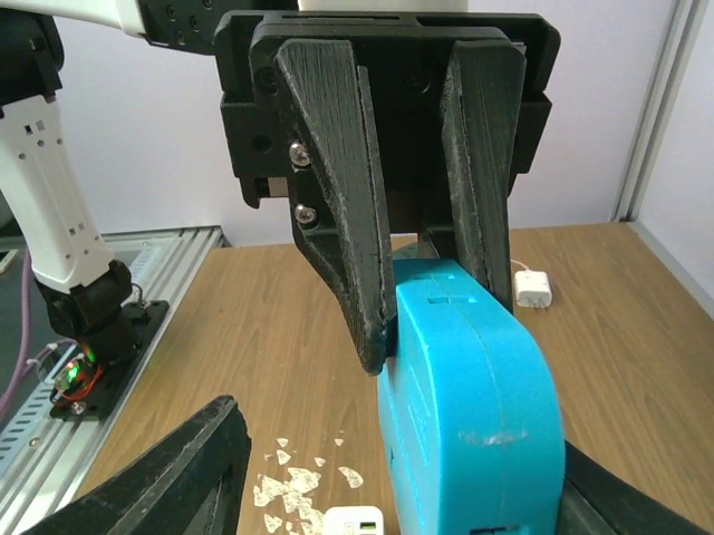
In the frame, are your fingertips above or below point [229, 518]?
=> above
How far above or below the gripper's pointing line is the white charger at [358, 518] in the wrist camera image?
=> 10.4 inches down
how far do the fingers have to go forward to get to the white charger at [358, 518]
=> about 6.0 inches
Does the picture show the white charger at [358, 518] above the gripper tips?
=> no
